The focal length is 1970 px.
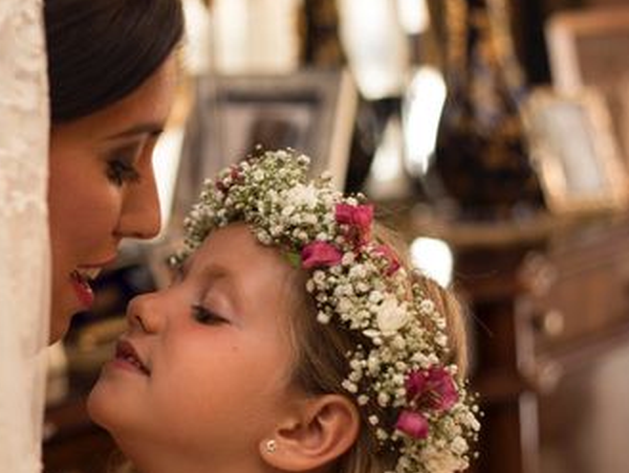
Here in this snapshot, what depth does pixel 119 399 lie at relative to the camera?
1.78 metres

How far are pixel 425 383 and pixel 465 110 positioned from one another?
2.04 m

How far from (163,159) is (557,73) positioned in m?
1.00

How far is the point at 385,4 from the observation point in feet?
16.2

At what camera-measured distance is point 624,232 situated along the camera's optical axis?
376 cm

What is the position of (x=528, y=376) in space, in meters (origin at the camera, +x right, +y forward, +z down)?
(0.36, 3.31, 0.23)

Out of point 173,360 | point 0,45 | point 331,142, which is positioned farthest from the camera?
point 331,142

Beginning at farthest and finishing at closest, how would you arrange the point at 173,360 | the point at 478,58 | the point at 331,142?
the point at 478,58
the point at 331,142
the point at 173,360

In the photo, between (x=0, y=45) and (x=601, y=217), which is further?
(x=601, y=217)

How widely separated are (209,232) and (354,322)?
226mm

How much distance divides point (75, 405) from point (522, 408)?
3.56 ft

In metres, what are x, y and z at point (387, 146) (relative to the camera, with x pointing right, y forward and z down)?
(0.17, 4.54, -0.21)

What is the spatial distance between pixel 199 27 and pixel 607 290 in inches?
44.8

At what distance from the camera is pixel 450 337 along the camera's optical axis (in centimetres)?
193

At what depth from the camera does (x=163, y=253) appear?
2.76 meters

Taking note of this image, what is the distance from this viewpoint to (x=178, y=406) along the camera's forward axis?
5.87ft

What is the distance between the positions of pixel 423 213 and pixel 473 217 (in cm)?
15

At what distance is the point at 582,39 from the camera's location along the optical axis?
181 inches

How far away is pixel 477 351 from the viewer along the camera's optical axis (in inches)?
130

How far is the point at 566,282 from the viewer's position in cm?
354

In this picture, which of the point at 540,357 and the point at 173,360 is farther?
the point at 540,357

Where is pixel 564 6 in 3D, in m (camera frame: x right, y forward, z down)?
(0.67, 5.29, -0.61)
